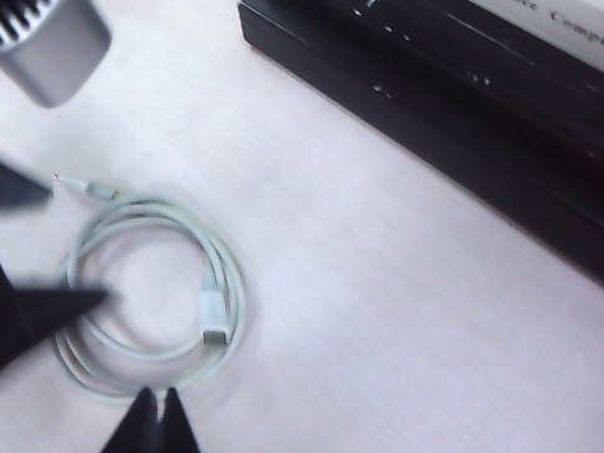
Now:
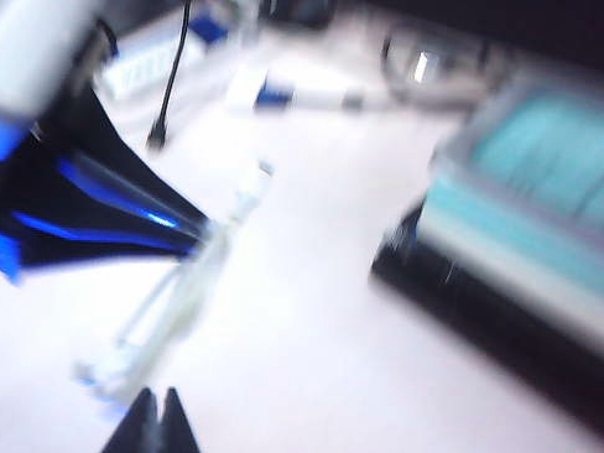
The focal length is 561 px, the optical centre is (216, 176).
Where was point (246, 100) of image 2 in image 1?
out of view
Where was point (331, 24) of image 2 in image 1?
out of view
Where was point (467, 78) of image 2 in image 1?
out of view
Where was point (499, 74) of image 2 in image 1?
out of view
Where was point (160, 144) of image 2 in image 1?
out of view
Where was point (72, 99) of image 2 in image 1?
out of view
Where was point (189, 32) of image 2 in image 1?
out of view
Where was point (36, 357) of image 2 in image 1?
out of view
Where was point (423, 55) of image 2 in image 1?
out of view
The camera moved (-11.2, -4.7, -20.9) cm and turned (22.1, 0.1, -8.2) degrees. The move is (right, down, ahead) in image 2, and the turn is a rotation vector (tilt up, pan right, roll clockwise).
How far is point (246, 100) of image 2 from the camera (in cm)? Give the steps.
In image 1: out of view, so can't triangulate
Depth by eye ≈ 65.8 cm
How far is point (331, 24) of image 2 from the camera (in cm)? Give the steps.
In image 1: out of view, so can't triangulate
Depth by eye ≈ 75.6 cm
